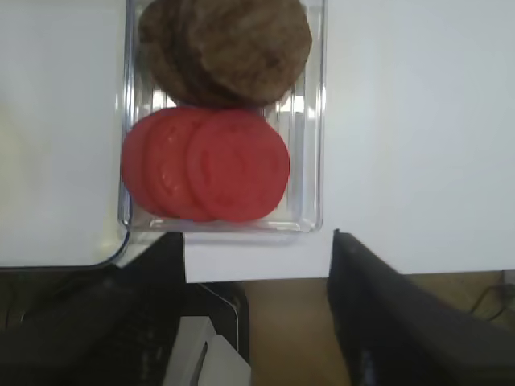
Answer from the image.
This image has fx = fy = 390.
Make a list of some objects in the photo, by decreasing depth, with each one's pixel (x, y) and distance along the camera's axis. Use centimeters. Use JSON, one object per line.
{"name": "clear plastic tray", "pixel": [298, 117], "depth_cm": 30.7}
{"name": "white tray", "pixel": [61, 61], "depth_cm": 30.5}
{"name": "red tomato slice", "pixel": [238, 166], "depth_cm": 27.9}
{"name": "brown meat patty", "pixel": [209, 93], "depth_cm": 27.0}
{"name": "brown meat patty", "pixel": [154, 30], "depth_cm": 26.9}
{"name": "brown meat patty", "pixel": [255, 51], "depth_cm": 26.8}
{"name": "red tomato slice", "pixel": [167, 182], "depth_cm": 25.8}
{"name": "red tomato slice", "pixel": [133, 147], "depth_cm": 25.2}

